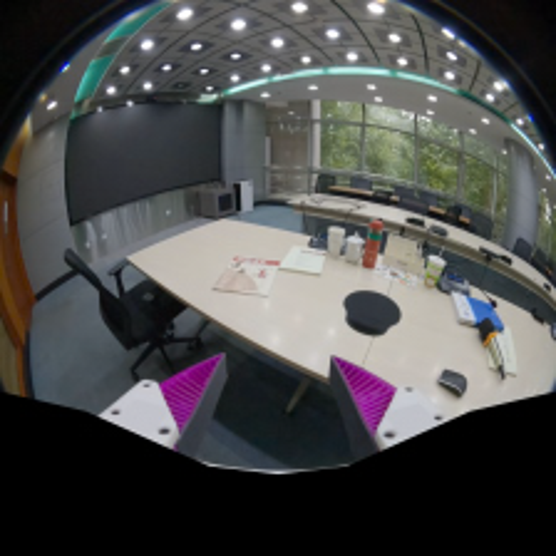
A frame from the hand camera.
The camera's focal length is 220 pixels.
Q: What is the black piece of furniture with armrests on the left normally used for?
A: sitting on
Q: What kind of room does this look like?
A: It looks like a meeting room with pale tables, a big dark screen and large windows.
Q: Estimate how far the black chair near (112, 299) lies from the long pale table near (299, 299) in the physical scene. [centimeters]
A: Somewhere around 97.2 cm.
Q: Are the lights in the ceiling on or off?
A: on
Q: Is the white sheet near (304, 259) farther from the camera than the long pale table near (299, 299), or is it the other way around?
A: The white sheet, it's more distant.
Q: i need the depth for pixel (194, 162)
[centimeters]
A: Looks like 399.1 cm.
